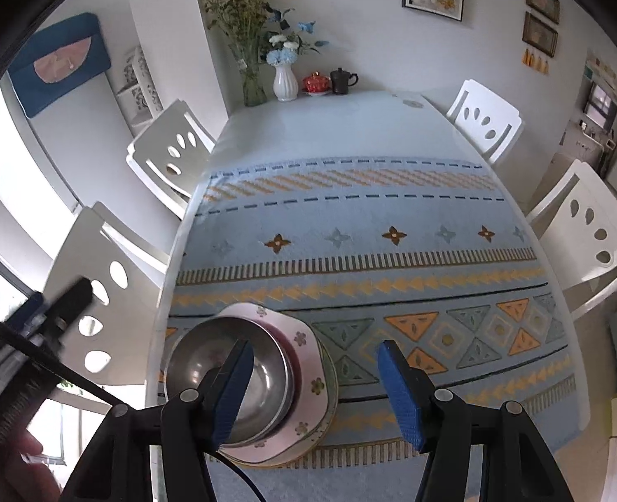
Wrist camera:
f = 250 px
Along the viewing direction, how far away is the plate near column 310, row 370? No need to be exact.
24cm.
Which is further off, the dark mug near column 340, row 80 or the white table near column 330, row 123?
The dark mug.
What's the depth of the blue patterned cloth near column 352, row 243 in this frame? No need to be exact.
39cm.
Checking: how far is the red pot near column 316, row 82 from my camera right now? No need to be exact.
77cm.
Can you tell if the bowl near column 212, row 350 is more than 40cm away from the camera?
No.
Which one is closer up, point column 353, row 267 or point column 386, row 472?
Point column 386, row 472.
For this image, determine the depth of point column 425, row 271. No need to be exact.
35cm.
